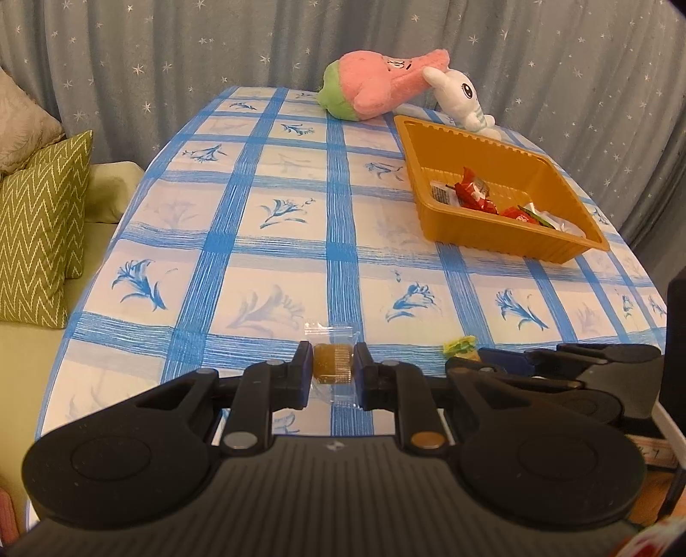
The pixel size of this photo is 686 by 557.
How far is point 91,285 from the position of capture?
0.724 ft

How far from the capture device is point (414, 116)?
0.62 metres

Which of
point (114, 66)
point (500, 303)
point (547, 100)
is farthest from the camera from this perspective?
point (547, 100)

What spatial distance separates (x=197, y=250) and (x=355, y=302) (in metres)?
0.15

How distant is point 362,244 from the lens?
0.31m

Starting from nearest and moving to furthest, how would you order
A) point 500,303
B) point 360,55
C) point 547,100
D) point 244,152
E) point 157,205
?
point 500,303
point 157,205
point 244,152
point 360,55
point 547,100

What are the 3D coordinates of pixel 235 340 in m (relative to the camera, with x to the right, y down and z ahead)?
(-0.071, 0.050, 0.217)

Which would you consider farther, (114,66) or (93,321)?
(114,66)

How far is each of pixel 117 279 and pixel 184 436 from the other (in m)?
0.23

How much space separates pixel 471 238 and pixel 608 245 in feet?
0.64

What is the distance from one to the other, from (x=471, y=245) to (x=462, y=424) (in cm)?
28.5

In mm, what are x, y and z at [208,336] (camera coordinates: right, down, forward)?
(-91, 48, 215)

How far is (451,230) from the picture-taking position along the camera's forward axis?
0.30m

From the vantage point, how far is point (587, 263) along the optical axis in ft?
1.17

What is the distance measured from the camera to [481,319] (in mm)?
263

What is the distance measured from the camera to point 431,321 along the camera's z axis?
255 millimetres

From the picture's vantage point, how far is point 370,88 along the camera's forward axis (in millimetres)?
445

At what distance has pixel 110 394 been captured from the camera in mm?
167

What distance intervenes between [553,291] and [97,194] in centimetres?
97.8

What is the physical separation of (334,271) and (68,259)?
2.220 ft

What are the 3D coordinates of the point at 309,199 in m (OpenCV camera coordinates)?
(-0.028, -0.078, 0.346)

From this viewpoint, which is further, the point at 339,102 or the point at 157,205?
the point at 339,102

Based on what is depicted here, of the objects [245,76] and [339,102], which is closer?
[339,102]
